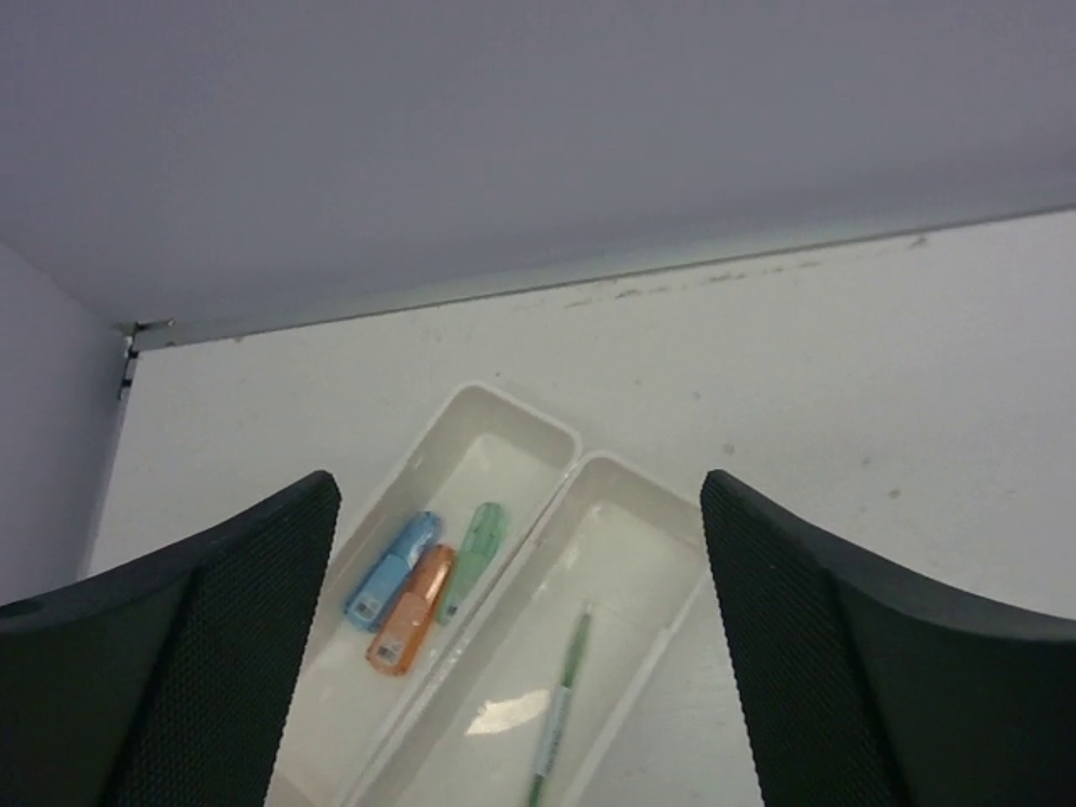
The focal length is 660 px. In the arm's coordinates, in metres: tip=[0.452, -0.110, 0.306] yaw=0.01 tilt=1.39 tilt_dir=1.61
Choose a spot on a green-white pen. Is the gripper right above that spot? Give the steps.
Green-white pen: pixel (559, 713)
Where the gripper would land: (584, 694)
Offset right in the picture ≈ -0.015 m
Offset up in the picture ≈ -0.010 m
Picture right, in the arm's axes = (cos(yaw), sin(yaw)) = (cos(0.01), sin(0.01)) = (1.000, 0.010)
Picture up, in the arm's axes = (-sin(yaw), cos(yaw)) = (-0.010, 1.000)
Move = offset right * picture right + offset up * picture up = -0.015 * (1.000, 0.010) + (-0.010) * (-0.010, 1.000) = (-0.015, -0.010) m
Goal = tip + move = (0.452, -0.110) + (-0.015, -0.010) = (0.437, -0.120) m
Distance to move = sqrt((-0.015)^2 + (-0.010)^2) = 0.018 m
Lined up (within 0.02 m)? 0.018 < 0.02, so yes
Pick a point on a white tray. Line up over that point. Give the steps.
White tray: pixel (617, 542)
Where the gripper would land: (584, 694)
Offset right in the picture ≈ 0.025 m
Offset up in the picture ≈ 0.092 m
Picture right, in the arm's axes = (cos(yaw), sin(yaw)) = (cos(0.01), sin(0.01)) = (1.000, 0.010)
Picture up, in the arm's axes = (-sin(yaw), cos(yaw)) = (-0.010, 1.000)
Move = offset right * picture right + offset up * picture up = 0.025 * (1.000, 0.010) + 0.092 * (-0.010, 1.000) = (0.024, 0.092) m
Goal = tip + move = (0.452, -0.110) + (0.024, 0.092) = (0.476, -0.018) m
Distance to move = sqrt(0.024^2 + 0.092^2) = 0.095 m
Lined up before the move (within 0.02 m)? 0.095 >= 0.02, so no
